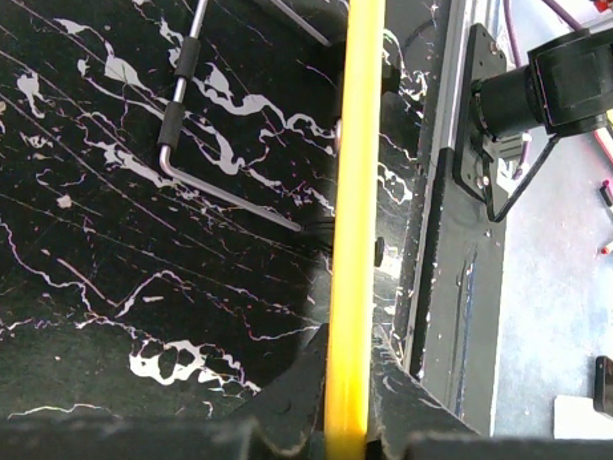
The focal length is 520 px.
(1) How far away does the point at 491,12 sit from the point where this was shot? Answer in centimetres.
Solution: 60.3
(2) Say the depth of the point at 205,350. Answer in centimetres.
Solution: 30.0
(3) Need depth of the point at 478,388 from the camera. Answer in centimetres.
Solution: 47.7
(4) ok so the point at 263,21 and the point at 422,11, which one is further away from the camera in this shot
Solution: point at 422,11
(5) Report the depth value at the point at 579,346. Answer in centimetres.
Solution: 65.8
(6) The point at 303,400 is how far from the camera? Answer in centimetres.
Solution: 9.1
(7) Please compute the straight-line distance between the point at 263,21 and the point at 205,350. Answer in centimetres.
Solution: 22.5
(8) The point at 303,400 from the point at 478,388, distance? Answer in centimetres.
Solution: 43.7
